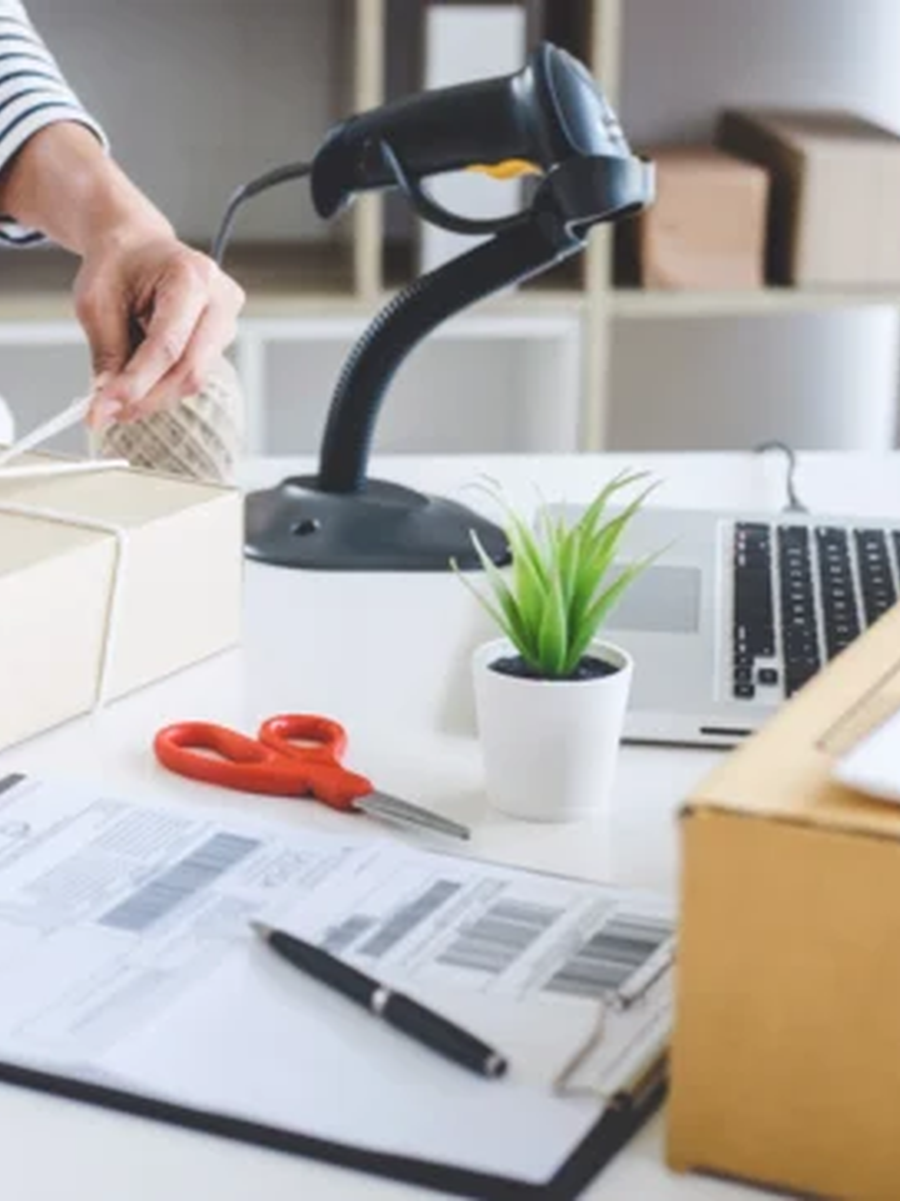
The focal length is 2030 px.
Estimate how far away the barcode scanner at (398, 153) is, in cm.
120.8
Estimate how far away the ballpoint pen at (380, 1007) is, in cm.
66.4
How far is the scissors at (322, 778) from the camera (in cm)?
88.3
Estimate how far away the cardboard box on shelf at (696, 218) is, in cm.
243.8
